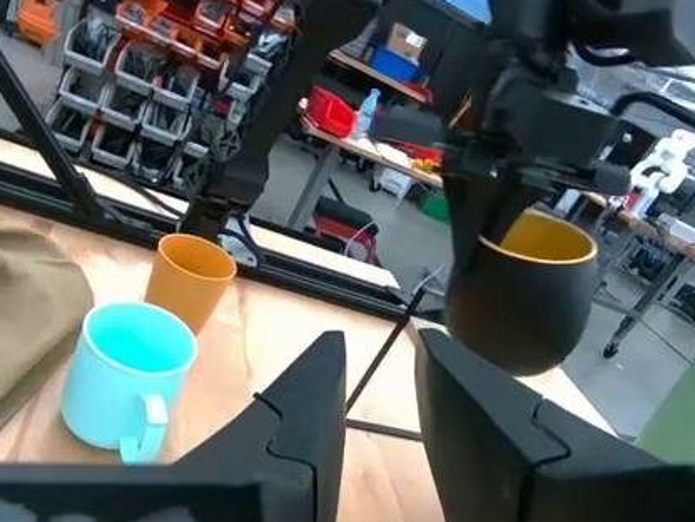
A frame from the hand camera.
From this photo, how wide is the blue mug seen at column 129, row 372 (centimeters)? 8.0 centimeters
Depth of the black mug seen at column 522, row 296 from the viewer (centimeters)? 37.0 centimeters
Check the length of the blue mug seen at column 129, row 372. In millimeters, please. 112 millimeters
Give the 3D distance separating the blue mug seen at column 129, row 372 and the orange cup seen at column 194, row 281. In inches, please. 5.6 inches
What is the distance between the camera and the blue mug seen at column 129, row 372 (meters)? 0.370 meters
